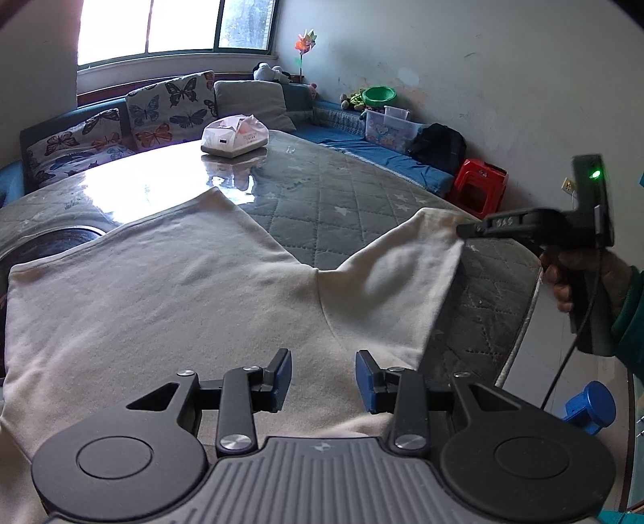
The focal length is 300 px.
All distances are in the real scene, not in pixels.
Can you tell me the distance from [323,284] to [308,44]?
2.710 metres

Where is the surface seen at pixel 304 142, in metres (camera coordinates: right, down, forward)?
(-0.045, -0.325, 0.633)

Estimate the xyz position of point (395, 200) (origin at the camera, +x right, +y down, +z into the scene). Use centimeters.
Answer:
(10.9, -12.7, 43.7)

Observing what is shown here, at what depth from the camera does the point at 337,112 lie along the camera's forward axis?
2.143 meters

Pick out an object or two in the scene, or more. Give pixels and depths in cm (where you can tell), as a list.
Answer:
- white wrapped package [234, 134]: 47.5 cm
- grey quilted star-print cloth [342, 201]: 40.2 cm
- wide window [160, 28]

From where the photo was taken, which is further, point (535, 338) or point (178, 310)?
point (535, 338)

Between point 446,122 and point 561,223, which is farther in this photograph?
point 446,122

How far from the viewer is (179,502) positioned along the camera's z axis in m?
0.038

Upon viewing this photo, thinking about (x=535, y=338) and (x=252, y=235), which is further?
(x=535, y=338)

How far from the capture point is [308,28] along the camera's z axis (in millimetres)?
2096

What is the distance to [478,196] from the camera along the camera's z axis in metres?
1.652

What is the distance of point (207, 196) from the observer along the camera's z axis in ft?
1.078

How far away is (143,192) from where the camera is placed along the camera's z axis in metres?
0.358

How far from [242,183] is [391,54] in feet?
7.371

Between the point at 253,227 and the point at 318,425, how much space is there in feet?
0.682

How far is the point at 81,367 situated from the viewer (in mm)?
149

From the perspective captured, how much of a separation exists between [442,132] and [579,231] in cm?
190.5

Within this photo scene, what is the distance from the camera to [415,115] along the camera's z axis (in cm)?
193.3
